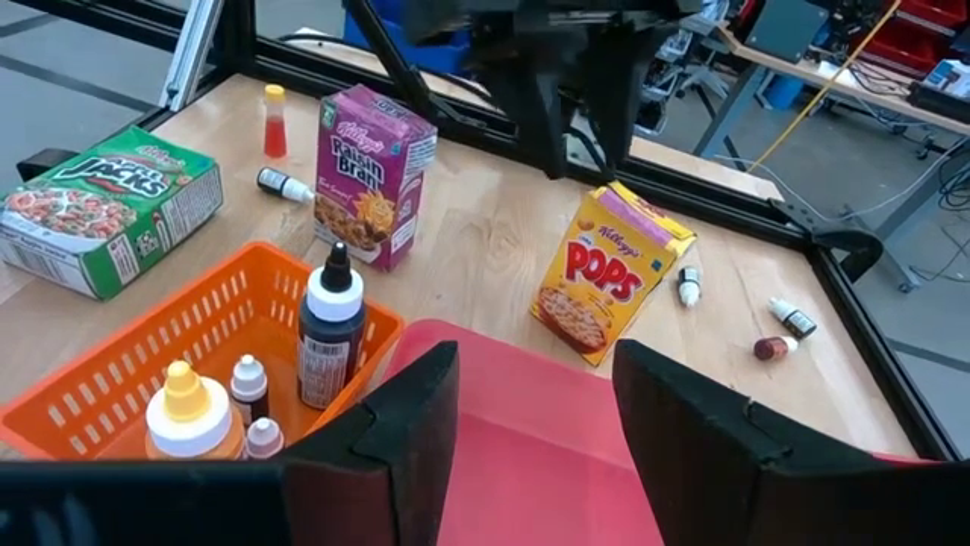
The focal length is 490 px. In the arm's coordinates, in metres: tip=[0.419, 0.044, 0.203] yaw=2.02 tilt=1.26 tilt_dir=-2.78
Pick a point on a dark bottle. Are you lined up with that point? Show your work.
Dark bottle: pixel (326, 325)
Where the gripper would land, going straight down: below the picture
Offset right in the picture ≈ -0.066 m
Offset up in the picture ≈ 0.103 m
Picture right, in the arm's axes = (cos(yaw), sin(yaw)) = (cos(2.02), sin(2.02)) = (-0.434, 0.901)
Picture up, in the arm's axes = (-sin(yaw), cos(yaw)) = (-0.901, -0.434)
Move = offset right × picture right + offset up × picture up = -0.066 × (-0.434, 0.901) + 0.103 × (-0.901, -0.434) = (-0.064, -0.104) m
New position = tip + move = (0.419, 0.044) + (-0.064, -0.104) = (0.355, -0.060) m
Length of the move = √((-0.064)² + (-0.104)²) = 0.122 m
Lined up (within 0.02 m)? 0.122 ≥ 0.02, so no
